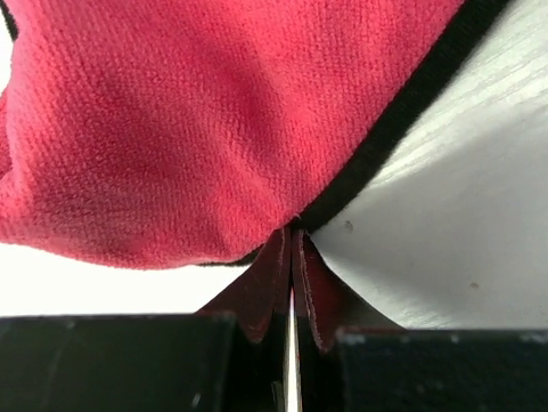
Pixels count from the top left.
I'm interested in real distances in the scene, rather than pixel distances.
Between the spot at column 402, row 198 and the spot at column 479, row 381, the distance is 102 millimeters.
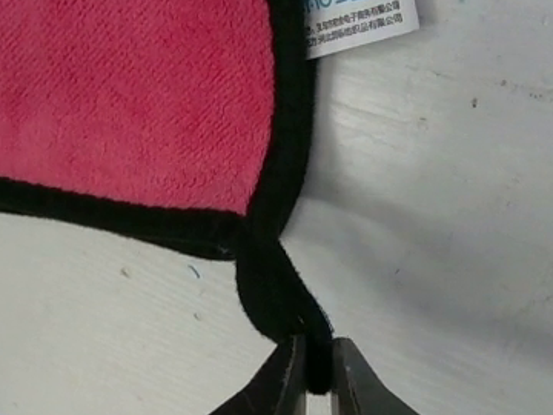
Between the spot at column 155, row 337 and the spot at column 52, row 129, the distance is 82 millimeters.
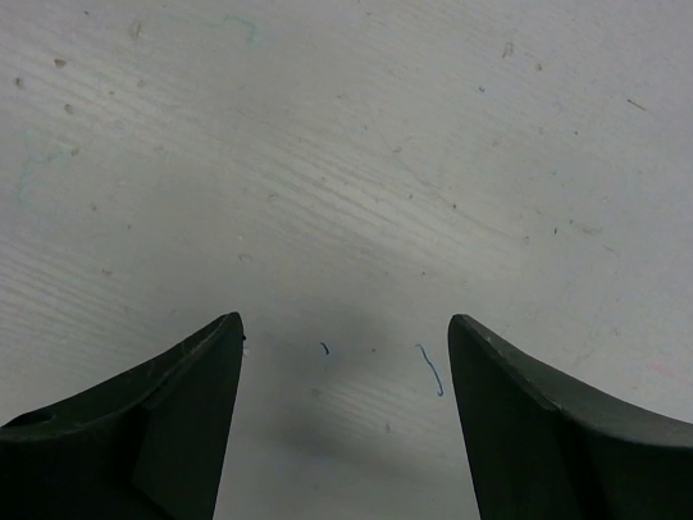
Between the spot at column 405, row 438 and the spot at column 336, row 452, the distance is 29 millimeters.
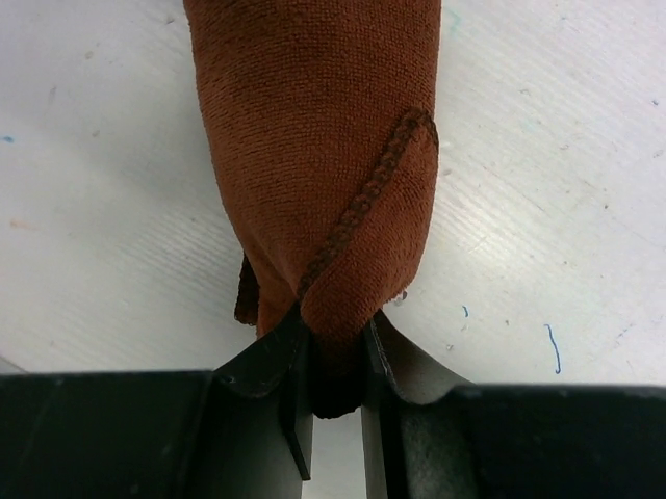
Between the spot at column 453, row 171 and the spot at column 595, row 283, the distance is 82 millimeters.
